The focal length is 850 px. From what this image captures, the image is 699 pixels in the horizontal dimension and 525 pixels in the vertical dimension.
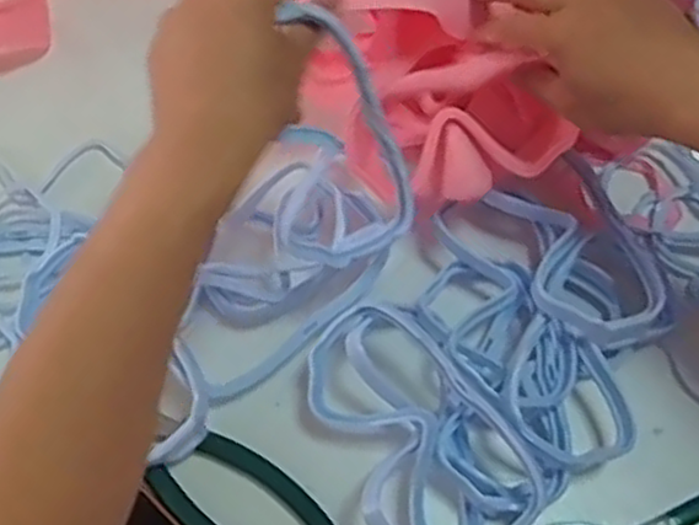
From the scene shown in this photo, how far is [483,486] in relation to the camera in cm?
48.4

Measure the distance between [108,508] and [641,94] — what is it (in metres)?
0.31

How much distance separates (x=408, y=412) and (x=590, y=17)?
236 millimetres

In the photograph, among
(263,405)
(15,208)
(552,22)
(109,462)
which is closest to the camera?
(109,462)

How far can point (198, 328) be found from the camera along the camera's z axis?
0.54 metres

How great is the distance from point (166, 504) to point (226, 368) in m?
0.09

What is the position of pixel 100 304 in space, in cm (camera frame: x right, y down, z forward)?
(-9.7, 1.6, 32.8)

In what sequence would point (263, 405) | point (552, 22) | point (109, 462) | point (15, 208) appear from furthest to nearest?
point (15, 208) > point (263, 405) > point (552, 22) > point (109, 462)

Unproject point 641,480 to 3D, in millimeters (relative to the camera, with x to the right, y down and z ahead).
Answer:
(169, 125, 511)

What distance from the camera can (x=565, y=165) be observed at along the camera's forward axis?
0.58 metres

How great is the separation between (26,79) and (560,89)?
1.276 feet

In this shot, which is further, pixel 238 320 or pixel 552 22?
pixel 238 320

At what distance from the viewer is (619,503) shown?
50.7 centimetres

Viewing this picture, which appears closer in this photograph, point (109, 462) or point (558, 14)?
point (109, 462)

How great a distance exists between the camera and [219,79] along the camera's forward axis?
14.22 inches

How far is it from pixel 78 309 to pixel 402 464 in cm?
23.2

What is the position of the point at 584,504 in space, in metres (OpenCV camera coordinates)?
(0.135, 0.139, 0.508)

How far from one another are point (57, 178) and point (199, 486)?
22.7cm

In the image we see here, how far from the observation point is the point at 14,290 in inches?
21.09

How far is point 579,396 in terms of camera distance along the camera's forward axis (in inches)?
20.85

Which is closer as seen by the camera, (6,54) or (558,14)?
(558,14)

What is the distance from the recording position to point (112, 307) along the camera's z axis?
33.1 centimetres

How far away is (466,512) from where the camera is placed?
488 mm
